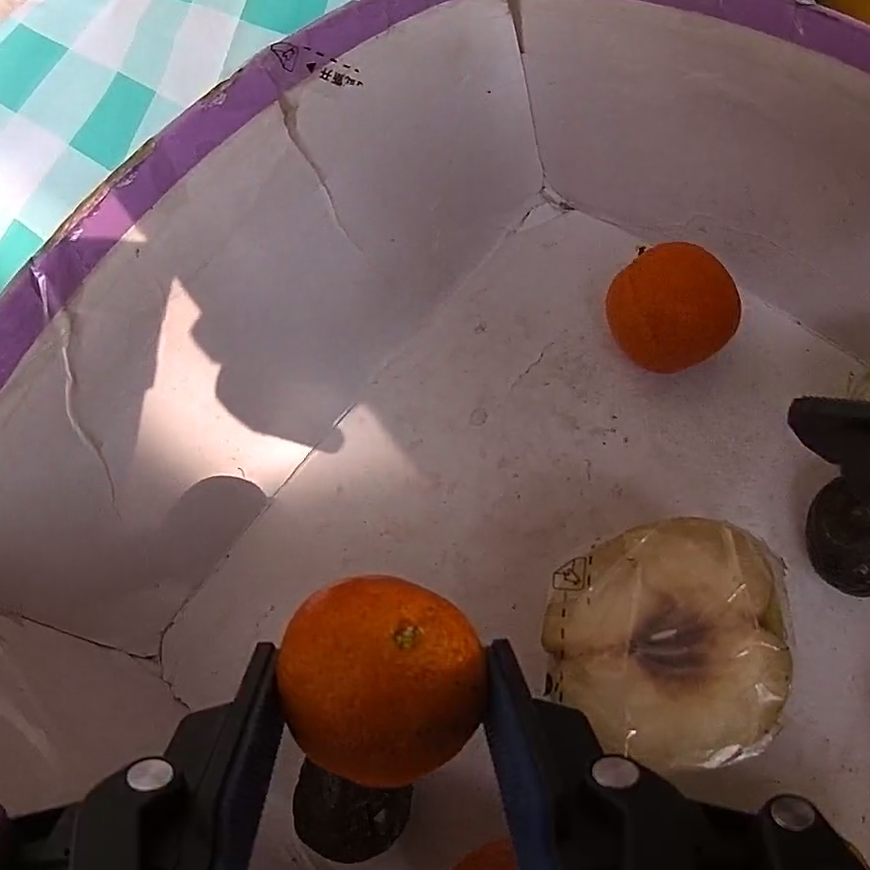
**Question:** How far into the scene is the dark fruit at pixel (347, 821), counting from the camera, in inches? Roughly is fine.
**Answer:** 5

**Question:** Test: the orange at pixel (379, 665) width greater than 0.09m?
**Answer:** No.

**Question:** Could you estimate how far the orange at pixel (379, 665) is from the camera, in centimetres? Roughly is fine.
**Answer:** 10

